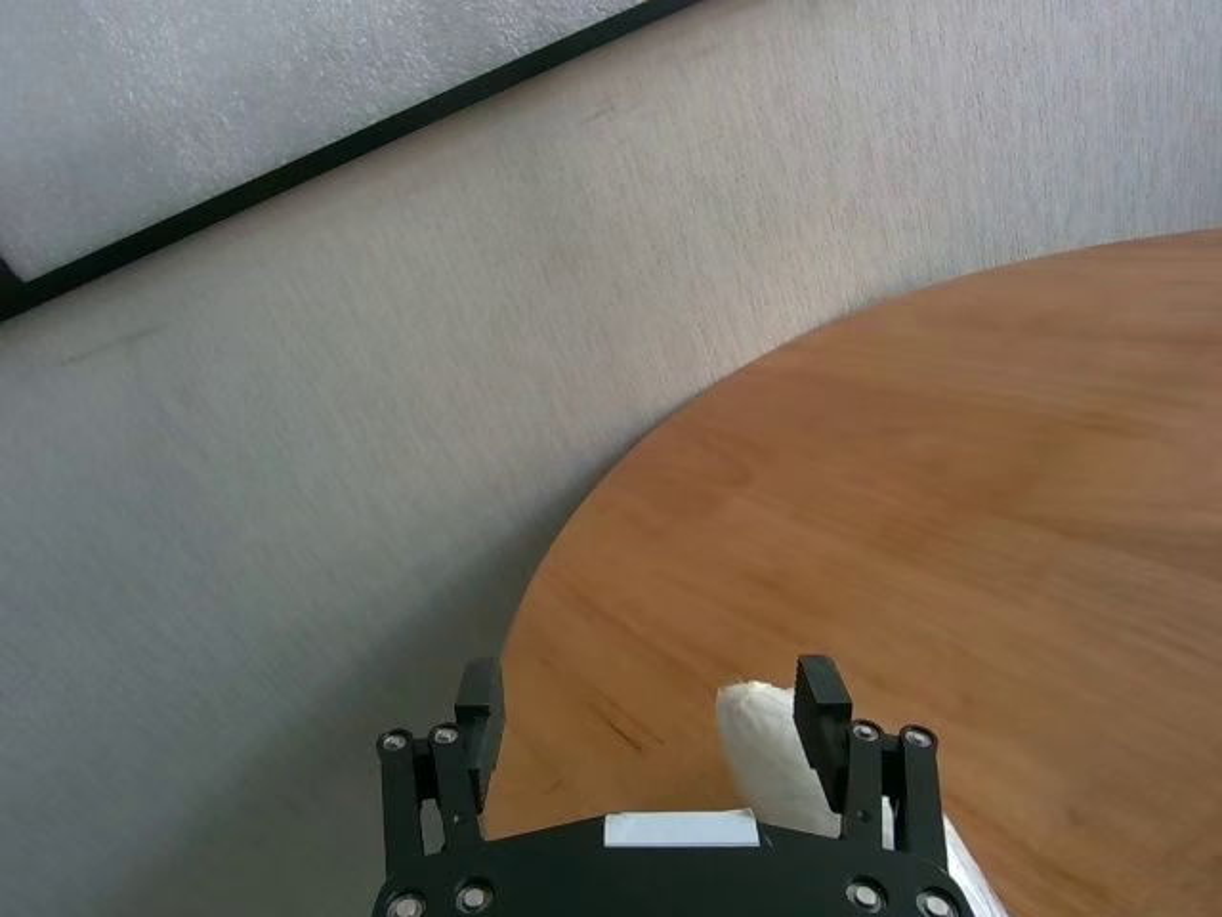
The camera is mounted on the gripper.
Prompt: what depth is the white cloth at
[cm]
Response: 23.5

